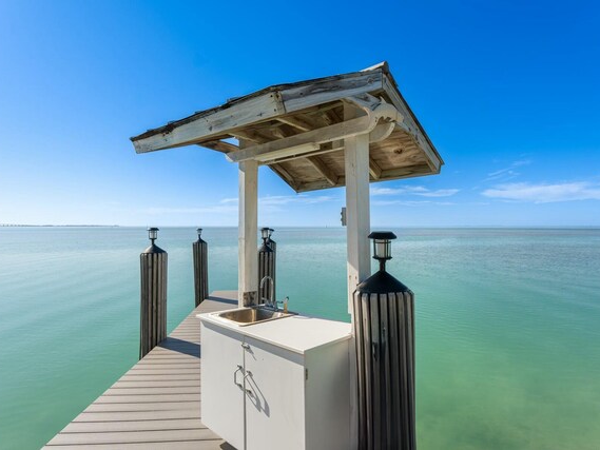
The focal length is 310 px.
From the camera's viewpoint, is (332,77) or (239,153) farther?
(239,153)

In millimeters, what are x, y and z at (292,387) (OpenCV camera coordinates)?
(-37, 851, 1640)

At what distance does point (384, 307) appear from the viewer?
5.56ft

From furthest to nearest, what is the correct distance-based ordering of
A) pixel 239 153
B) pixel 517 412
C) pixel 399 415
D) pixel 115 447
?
pixel 517 412 → pixel 239 153 → pixel 115 447 → pixel 399 415

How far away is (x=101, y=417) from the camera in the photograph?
7.89 feet

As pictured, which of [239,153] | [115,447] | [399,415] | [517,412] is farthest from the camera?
[517,412]

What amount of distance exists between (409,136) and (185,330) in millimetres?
3994

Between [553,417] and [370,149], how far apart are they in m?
3.73

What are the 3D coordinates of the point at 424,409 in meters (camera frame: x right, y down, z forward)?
(1.51, 2.23, 3.75)

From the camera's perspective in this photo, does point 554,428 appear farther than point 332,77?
Yes

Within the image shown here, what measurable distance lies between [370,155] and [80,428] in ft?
10.8

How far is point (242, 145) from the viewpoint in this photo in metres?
2.92

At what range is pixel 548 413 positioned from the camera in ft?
11.9

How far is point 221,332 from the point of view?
2089mm

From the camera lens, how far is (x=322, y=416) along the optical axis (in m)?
1.70

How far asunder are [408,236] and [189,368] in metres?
59.2

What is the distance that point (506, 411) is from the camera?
3.68 meters

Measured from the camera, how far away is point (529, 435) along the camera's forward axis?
322 centimetres

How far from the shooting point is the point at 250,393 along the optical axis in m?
1.87

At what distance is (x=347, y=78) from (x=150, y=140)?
1798mm

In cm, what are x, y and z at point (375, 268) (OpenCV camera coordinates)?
(402, 227, 1639)

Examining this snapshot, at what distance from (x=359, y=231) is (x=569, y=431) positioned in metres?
3.52

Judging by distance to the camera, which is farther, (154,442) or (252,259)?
(252,259)
